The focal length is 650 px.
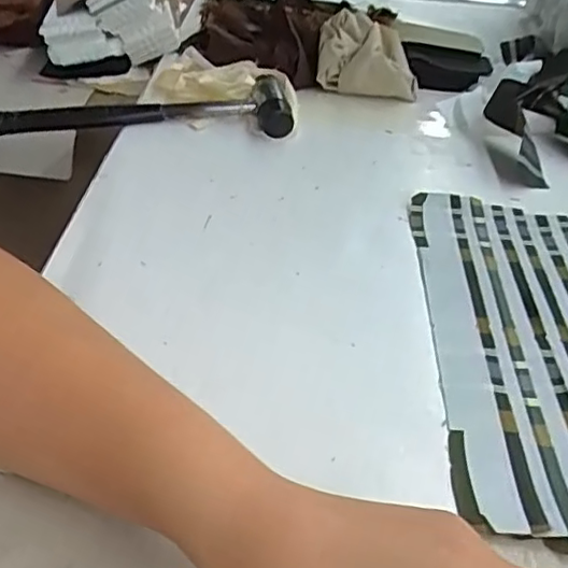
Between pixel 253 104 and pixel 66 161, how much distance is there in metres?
0.177

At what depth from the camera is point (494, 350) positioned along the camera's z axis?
367 mm

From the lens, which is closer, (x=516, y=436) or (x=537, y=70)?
(x=516, y=436)

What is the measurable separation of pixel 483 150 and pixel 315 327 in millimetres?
239

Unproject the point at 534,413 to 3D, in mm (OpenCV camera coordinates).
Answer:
(130, 68, 337)

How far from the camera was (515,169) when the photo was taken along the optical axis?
0.508 metres

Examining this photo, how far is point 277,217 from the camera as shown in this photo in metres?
0.477

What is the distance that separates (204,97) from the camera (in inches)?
21.47

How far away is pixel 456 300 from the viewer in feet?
1.319

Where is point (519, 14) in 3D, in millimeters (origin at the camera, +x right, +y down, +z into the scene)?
(276, -317, 759)

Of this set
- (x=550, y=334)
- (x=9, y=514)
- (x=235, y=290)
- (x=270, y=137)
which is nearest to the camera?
(x=9, y=514)

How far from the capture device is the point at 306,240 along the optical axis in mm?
457

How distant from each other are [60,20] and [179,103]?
0.569 ft

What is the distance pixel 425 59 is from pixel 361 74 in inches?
2.79

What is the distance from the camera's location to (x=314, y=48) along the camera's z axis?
0.605 meters

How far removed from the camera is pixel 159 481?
234mm

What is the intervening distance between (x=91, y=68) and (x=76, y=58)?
16mm

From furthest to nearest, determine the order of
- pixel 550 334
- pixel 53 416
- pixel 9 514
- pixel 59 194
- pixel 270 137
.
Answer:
pixel 59 194 → pixel 270 137 → pixel 550 334 → pixel 9 514 → pixel 53 416

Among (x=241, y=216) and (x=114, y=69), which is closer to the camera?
(x=241, y=216)

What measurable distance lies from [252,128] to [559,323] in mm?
289

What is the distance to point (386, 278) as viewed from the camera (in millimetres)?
427

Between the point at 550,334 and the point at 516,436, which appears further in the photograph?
the point at 550,334

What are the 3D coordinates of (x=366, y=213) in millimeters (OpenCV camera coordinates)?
(59, -51, 469)
